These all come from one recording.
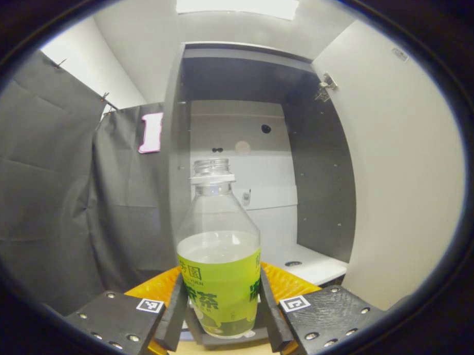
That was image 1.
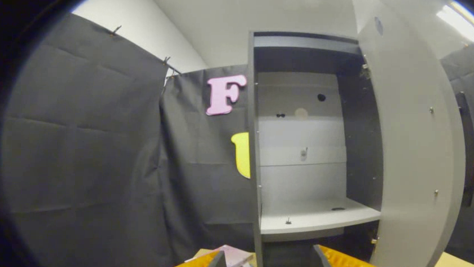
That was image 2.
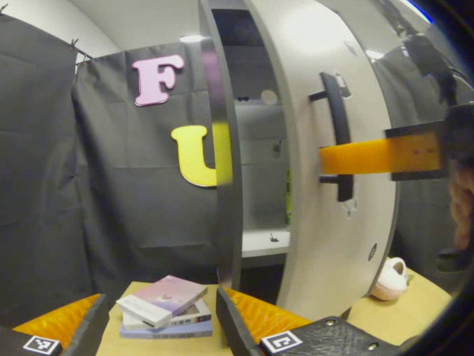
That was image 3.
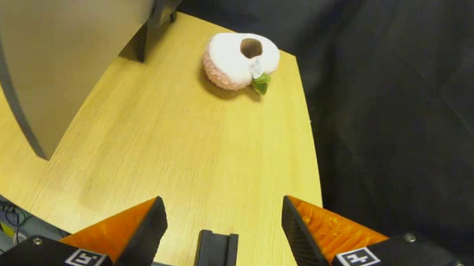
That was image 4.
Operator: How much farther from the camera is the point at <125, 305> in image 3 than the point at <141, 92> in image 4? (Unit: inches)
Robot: 4.1 in
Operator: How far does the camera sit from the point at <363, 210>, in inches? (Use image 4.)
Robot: 26.9 in
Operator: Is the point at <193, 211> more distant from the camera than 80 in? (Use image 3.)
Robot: no
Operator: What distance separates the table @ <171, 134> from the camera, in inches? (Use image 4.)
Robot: 14.8 in
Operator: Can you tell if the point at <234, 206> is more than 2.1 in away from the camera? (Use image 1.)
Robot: yes
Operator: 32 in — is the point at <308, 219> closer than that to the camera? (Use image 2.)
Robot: yes
